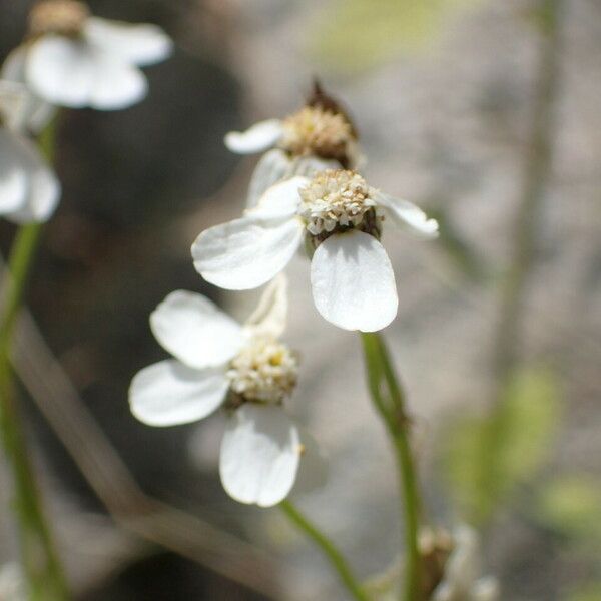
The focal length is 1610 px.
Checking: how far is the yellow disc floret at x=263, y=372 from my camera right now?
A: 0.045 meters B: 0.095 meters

B

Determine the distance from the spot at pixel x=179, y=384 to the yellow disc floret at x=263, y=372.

0.005 meters

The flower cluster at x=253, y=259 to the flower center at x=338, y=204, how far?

0.005 meters

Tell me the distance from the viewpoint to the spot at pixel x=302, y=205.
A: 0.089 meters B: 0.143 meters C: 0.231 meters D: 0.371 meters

A

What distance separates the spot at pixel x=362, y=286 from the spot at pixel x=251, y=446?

0.012 meters

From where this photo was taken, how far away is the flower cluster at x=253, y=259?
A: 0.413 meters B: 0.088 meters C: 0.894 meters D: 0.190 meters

B

